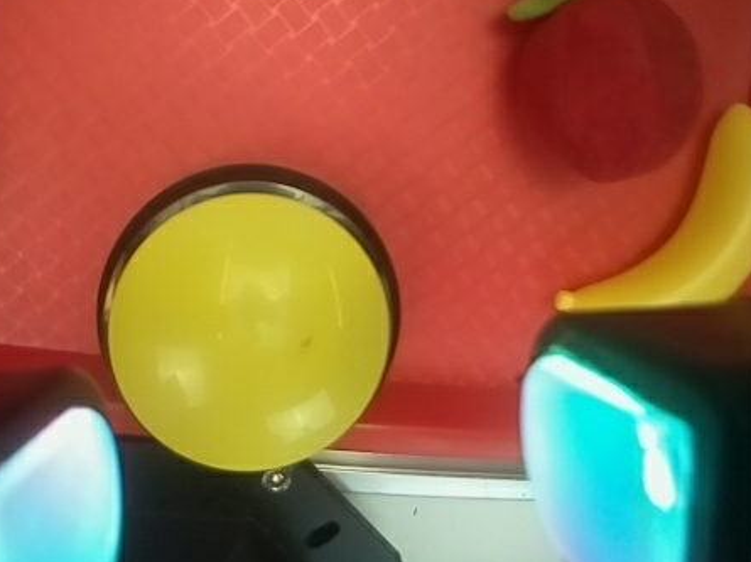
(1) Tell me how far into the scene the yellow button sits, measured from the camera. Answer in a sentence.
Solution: From the lens, the yellow button is about 5.4in away.
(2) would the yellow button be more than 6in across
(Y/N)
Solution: N
